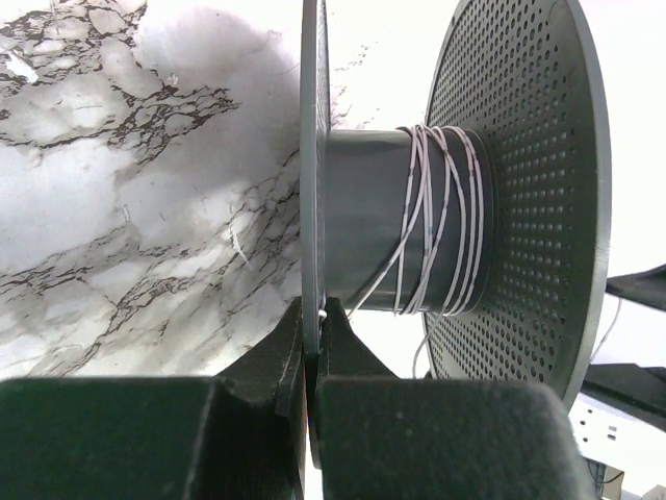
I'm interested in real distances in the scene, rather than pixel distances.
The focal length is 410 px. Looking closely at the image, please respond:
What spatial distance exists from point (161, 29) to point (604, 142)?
0.164 metres

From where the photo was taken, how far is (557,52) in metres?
0.104

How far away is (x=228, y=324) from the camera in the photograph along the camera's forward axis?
0.224 m

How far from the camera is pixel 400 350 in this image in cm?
45.1

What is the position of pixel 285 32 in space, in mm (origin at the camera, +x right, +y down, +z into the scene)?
(-28, -122, 223)

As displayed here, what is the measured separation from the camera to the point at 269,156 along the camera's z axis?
0.229 meters

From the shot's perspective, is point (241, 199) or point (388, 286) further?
point (241, 199)

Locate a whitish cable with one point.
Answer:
[441,216]

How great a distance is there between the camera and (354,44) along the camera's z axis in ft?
0.916

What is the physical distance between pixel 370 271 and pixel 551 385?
6.8 centimetres

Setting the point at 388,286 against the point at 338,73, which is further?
the point at 338,73

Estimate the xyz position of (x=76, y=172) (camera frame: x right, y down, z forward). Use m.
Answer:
(-0.094, -0.030, 0.147)

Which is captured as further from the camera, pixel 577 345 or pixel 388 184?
pixel 388 184

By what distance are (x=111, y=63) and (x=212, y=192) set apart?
2.69 inches

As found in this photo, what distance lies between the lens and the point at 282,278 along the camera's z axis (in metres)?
0.257

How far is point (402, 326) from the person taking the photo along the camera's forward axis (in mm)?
444

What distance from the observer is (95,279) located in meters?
0.159

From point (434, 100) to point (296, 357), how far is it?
0.161 meters
